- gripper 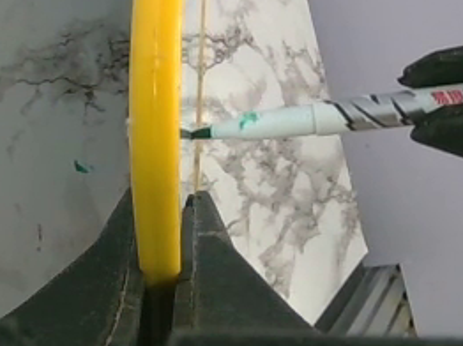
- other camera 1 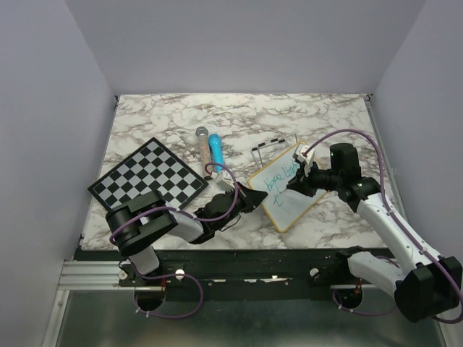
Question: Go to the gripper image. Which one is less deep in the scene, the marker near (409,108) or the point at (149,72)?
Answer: The point at (149,72).

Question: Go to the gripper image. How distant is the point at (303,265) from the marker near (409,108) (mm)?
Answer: ~321 millimeters.

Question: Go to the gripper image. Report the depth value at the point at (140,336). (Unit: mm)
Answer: ~80 millimeters.

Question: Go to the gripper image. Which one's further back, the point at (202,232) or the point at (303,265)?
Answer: The point at (303,265).

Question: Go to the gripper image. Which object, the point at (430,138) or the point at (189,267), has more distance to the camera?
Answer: The point at (430,138).

